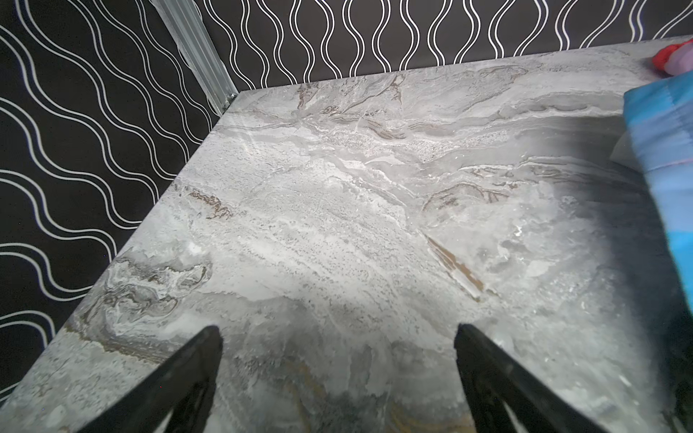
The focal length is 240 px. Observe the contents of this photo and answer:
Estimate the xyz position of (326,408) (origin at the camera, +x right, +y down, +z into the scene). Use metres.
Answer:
(-0.008, 0.101, 0.128)

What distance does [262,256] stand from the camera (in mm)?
195

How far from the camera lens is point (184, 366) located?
0.070 m

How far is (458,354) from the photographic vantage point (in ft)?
0.325

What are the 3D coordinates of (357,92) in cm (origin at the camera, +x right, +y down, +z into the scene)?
(2.2, -14.4, 33.6)

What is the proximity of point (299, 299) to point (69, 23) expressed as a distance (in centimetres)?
35.3

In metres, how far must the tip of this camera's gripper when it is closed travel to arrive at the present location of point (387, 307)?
0.068

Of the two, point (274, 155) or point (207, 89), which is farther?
point (207, 89)

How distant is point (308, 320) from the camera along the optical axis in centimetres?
15.8

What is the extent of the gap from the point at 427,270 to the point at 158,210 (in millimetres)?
270

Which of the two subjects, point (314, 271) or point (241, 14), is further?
point (241, 14)

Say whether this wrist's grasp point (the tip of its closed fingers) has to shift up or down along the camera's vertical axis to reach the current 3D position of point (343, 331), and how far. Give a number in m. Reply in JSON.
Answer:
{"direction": "down", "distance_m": 0.023}

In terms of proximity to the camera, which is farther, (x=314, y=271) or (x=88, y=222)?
(x=88, y=222)

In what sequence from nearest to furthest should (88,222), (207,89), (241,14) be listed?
(88,222), (241,14), (207,89)

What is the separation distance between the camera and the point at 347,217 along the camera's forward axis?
0.670 ft

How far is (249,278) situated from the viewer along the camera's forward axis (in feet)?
0.607

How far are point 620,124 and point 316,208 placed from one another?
277 millimetres

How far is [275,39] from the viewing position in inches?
15.22

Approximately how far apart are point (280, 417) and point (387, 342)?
0.068m

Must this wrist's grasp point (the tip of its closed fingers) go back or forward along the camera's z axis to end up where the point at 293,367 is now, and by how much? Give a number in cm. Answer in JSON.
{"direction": "forward", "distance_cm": 4.8}

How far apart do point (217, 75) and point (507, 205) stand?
46.7cm

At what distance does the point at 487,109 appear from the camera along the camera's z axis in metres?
0.260

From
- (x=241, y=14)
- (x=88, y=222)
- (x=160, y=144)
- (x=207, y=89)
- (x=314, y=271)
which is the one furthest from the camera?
(x=207, y=89)

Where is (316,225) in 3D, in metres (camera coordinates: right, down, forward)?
(-0.021, 0.017, 0.205)

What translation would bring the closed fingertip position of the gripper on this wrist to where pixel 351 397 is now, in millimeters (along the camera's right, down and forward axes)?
(6, 46, 35)

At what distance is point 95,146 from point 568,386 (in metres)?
0.432

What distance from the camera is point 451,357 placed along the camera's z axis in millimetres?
131
